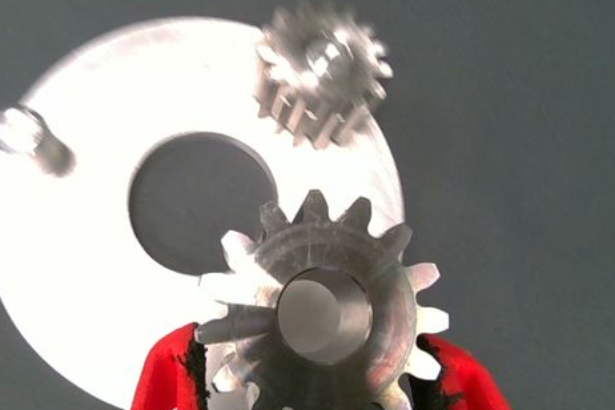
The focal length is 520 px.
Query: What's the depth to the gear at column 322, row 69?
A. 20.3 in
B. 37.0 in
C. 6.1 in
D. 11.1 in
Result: C.
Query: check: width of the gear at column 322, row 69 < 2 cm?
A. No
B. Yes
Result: A.
